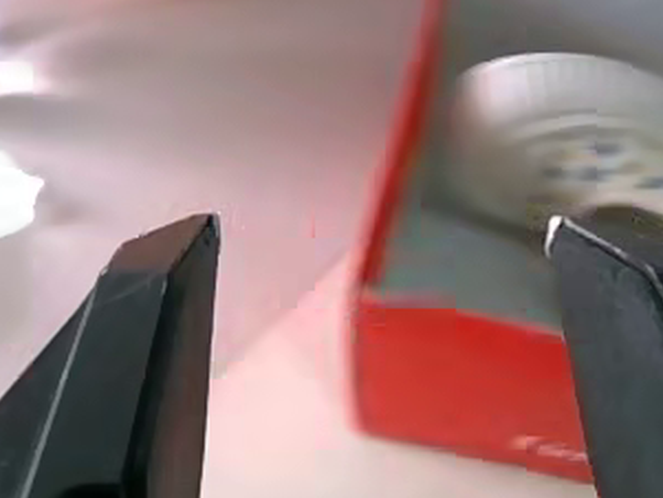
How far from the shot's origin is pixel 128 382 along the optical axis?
0.218ft

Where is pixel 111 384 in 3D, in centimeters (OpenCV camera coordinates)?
(-1.7, 1.0, 6.6)

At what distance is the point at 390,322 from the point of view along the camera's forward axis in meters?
0.20

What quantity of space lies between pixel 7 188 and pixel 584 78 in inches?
7.27

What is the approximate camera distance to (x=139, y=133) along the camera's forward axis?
312 millimetres

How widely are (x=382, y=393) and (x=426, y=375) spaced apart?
17 mm

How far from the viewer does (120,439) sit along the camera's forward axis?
6.2 cm

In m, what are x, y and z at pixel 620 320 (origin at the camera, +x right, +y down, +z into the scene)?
(0.027, 0.007, 0.082)

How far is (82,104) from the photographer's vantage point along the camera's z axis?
12.54 inches

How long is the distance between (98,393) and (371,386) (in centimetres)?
16.3

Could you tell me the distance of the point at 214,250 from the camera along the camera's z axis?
0.343 feet

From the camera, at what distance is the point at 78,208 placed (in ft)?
0.96

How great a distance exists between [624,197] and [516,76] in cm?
4.7

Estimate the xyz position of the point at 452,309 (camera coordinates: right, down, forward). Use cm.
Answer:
(2.6, 1.3, 19.1)

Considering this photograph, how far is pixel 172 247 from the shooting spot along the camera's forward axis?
8.4 cm

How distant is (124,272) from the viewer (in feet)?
0.26
